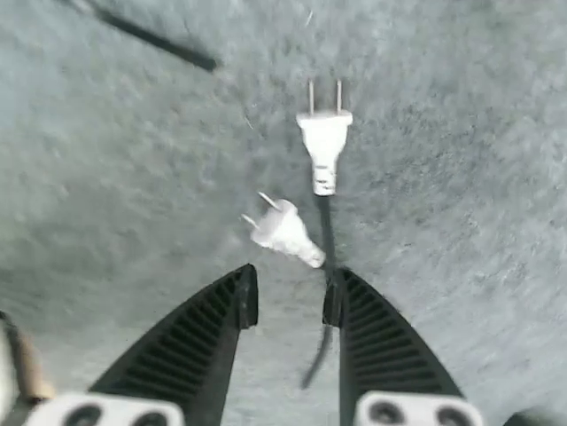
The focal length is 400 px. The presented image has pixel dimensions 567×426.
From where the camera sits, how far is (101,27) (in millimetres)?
161

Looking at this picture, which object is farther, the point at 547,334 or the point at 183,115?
the point at 547,334

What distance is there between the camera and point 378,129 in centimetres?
19.9

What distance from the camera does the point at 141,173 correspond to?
7.25 inches

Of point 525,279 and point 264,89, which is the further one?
point 525,279

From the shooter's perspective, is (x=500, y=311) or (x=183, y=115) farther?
(x=500, y=311)

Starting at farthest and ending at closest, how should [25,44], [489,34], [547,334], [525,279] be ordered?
[547,334]
[525,279]
[489,34]
[25,44]

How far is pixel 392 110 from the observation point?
197mm

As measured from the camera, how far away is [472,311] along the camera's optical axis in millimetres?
256

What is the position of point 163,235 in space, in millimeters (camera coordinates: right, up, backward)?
(-64, -11, -197)

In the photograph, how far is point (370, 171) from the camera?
207 mm

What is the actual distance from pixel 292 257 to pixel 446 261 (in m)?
0.094

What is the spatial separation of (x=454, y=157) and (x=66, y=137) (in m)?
0.187

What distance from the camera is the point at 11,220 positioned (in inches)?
7.08

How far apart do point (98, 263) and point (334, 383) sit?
15.9 cm

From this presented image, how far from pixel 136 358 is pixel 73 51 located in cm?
13.4

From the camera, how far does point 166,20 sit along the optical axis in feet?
0.541

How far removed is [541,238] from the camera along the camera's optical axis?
24.5 cm

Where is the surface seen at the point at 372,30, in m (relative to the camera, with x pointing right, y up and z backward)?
(0.036, 0.083, -0.182)

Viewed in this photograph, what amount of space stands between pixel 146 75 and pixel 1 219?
0.092 m

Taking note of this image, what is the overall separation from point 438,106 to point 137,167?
0.149m

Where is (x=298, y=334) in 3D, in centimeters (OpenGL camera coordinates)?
(0.3, -7.1, -23.6)

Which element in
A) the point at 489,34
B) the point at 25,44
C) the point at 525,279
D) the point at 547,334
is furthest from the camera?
the point at 547,334
